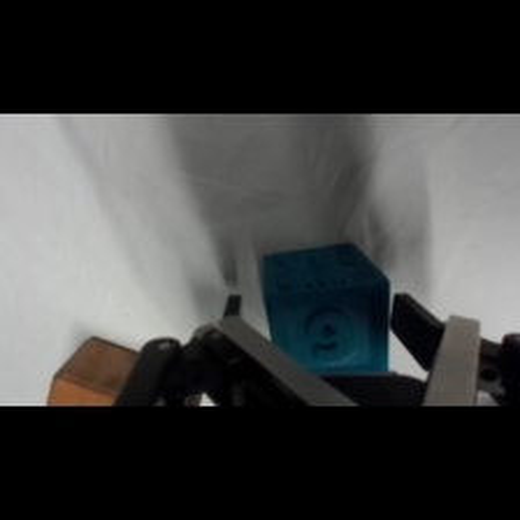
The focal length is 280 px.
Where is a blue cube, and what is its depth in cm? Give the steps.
Position in the image: (323, 312)
Endpoints: (265, 308), (388, 308)
Span in the image = 388 − 265 = 123 px
True span ≈ 5.8 cm
Depth = focal length × true span / span in the image = 280 × 5.8 / 123 = 13.2 cm
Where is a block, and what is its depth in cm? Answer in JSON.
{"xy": [84, 374], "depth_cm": 16.9}
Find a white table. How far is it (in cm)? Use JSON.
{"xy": [105, 221], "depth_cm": 16.5}
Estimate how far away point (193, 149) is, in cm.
15.1
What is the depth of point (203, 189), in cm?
15.8
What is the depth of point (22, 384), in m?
0.209
